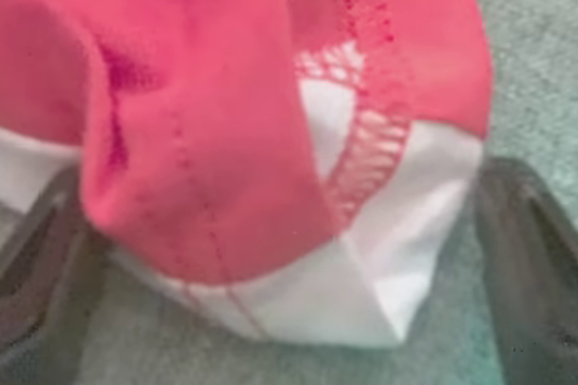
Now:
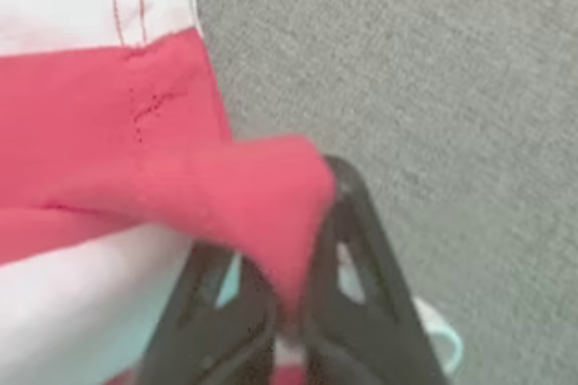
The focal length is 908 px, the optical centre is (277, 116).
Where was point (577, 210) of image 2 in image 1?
out of view
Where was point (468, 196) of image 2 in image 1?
out of view
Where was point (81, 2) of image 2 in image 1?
out of view
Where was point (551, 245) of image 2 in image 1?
out of view
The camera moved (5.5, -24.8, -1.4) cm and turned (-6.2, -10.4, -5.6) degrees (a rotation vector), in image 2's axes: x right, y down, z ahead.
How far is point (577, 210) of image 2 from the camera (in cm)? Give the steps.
Same point in image 1: out of view, so can't triangulate
Depth by eye ≈ 20.9 cm
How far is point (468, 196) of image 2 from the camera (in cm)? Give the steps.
Same point in image 1: out of view, so can't triangulate
Depth by eye ≈ 20.7 cm
